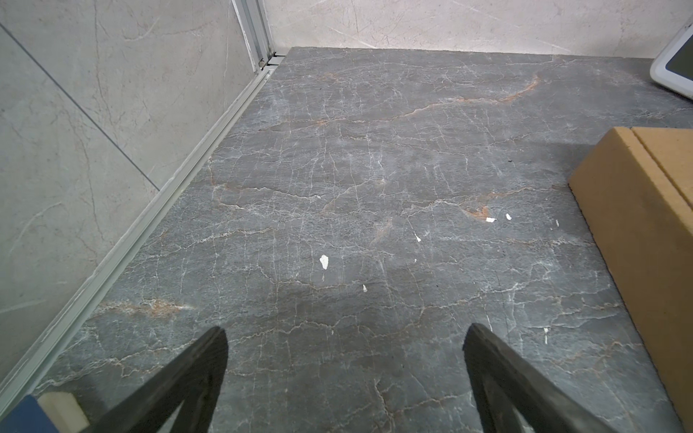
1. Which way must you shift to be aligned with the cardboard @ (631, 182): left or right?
right
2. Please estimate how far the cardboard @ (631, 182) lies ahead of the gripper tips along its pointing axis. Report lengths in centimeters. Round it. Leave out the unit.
8
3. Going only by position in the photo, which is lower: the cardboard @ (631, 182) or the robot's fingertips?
the robot's fingertips
